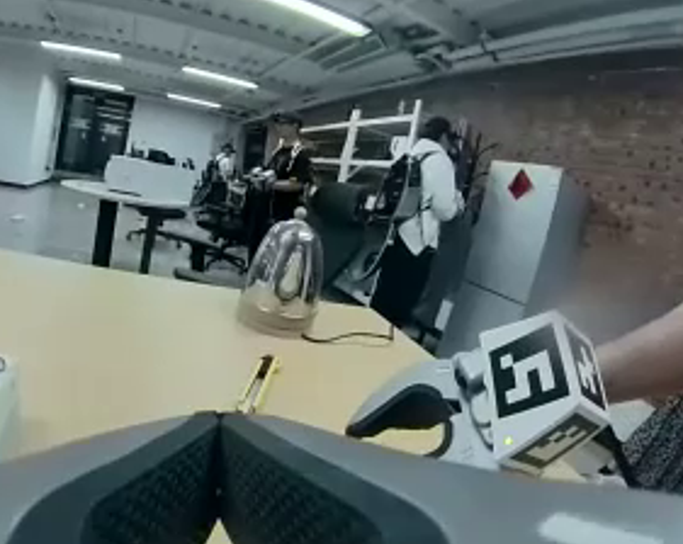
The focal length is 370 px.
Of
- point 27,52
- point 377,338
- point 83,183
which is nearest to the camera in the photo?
point 377,338

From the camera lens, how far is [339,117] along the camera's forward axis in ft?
15.30

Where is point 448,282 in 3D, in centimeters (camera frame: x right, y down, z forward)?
(87.6, 9.3, 315.1)

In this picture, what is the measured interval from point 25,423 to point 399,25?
4053 millimetres

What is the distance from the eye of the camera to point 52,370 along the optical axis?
13.47 inches

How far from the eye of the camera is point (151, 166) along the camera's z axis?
212.5cm

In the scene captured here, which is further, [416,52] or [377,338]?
[416,52]

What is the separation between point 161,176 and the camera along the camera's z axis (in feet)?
7.12

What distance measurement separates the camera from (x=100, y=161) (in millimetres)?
3950

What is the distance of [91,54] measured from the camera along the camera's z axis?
11.272 feet

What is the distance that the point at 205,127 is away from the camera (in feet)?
14.93

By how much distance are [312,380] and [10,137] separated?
17.709 feet

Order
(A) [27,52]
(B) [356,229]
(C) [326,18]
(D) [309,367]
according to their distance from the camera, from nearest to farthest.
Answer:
1. (D) [309,367]
2. (B) [356,229]
3. (C) [326,18]
4. (A) [27,52]

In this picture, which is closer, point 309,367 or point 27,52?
point 309,367

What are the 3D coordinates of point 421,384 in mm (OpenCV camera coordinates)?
(71, 97, 328)

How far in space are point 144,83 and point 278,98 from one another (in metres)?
1.86

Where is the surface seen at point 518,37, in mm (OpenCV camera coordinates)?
(1455, -1687, 2536)

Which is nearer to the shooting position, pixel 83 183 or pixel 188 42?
pixel 83 183

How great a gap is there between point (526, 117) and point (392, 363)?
3.07m

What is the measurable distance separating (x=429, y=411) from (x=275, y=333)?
0.39 meters

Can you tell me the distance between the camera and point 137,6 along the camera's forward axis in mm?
2831

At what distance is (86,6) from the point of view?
8.576 feet

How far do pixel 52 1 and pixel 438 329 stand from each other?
197.71 inches
